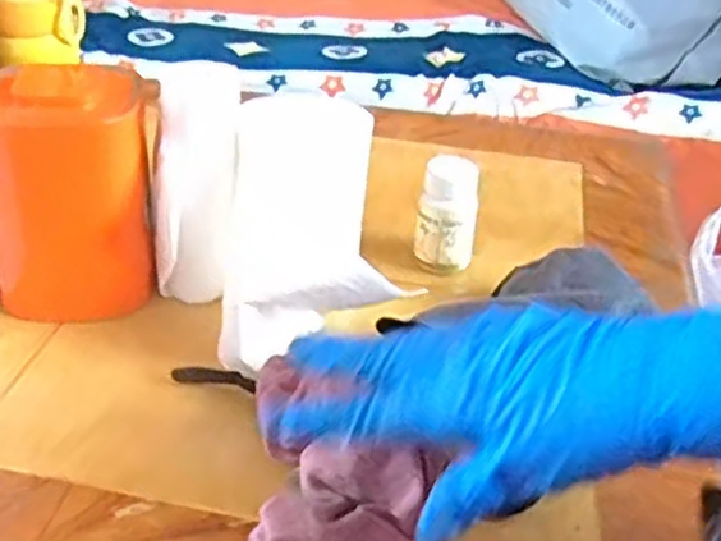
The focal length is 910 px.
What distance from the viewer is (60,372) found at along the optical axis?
1.832 ft

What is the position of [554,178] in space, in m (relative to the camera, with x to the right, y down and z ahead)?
(0.174, -0.083, 0.826)

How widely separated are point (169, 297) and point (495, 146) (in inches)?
15.03

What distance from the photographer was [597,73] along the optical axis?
126.1 cm

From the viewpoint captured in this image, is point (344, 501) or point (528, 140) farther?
point (528, 140)

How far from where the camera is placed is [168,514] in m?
0.47

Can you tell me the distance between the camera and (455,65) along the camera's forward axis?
1.29 meters

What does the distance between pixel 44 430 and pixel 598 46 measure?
98.0 cm

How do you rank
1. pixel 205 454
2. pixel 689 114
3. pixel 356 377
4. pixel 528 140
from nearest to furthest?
pixel 356 377 < pixel 205 454 < pixel 528 140 < pixel 689 114

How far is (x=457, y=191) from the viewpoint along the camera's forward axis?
0.65 meters

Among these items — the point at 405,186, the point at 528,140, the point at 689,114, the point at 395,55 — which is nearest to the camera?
the point at 405,186

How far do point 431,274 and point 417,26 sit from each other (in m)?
0.83

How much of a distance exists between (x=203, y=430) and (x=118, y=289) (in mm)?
147

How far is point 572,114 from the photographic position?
1226mm

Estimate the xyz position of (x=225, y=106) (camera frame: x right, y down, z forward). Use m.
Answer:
(-0.086, -0.104, 0.577)

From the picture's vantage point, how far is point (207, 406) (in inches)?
21.15

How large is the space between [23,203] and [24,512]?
20.0 cm

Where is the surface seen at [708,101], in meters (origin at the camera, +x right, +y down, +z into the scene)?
(0.453, -0.220, 1.201)

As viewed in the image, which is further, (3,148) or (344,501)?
(3,148)

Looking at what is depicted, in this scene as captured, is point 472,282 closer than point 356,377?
No

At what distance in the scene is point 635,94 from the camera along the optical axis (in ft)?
4.01

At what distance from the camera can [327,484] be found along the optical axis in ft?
1.48

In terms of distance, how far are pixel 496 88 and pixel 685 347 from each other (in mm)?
923
